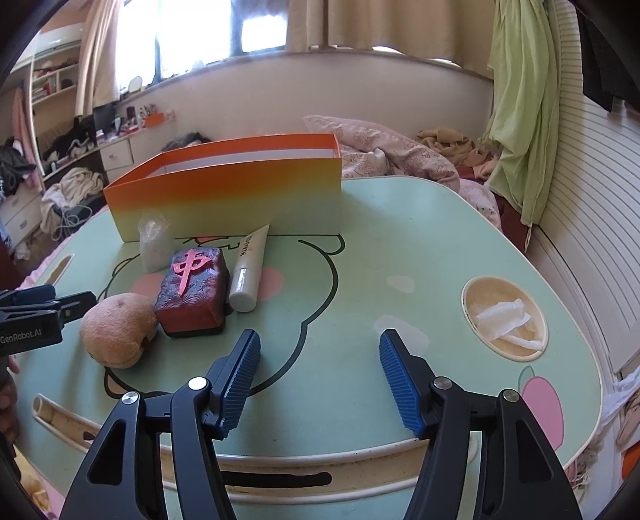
Q1. Figure out whether point (355,118) or point (129,387) is nearer the camera.
A1. point (129,387)

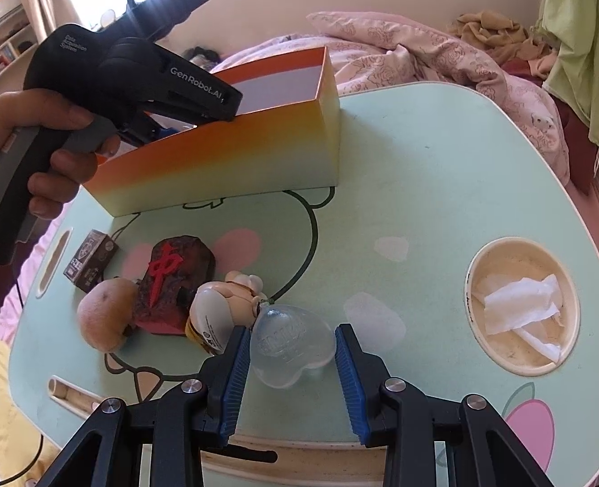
Q2. Figure out whether point (207,438) or point (314,73) is nearer the camera.
A2. point (207,438)

